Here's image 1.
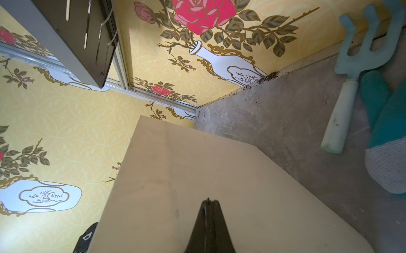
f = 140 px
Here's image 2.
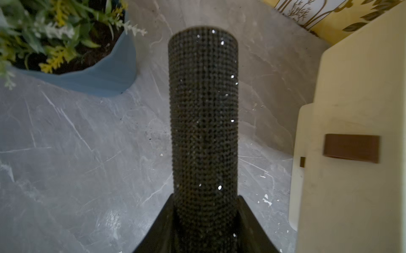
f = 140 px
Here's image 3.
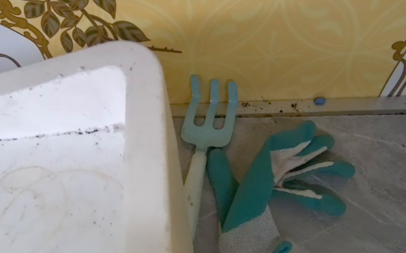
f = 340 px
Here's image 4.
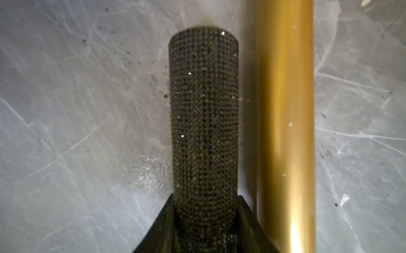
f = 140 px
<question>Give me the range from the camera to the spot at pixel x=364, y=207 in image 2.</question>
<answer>Around 112 millimetres.</answer>
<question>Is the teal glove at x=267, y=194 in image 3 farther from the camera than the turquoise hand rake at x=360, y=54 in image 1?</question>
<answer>Yes.</answer>
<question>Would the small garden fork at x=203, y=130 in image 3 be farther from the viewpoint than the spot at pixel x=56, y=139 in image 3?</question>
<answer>Yes.</answer>
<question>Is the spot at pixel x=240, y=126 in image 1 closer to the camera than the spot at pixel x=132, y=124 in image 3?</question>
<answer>No.</answer>
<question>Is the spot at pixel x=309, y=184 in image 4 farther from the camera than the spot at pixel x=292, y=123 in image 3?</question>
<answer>No.</answer>
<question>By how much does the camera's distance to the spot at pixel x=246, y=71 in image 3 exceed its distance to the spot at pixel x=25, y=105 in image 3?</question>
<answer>Around 295 millimetres.</answer>
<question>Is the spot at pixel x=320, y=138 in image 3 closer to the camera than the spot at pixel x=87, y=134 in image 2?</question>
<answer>No.</answer>
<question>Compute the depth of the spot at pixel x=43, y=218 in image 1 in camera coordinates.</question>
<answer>Around 635 millimetres.</answer>
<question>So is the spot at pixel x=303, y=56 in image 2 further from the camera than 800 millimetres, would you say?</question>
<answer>No.</answer>
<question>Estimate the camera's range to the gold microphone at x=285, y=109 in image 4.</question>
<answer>Around 80 millimetres.</answer>
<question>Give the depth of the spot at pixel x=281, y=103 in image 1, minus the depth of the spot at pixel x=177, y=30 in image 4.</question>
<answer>244 millimetres.</answer>
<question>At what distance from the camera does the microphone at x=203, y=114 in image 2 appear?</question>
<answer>Around 63 millimetres.</answer>
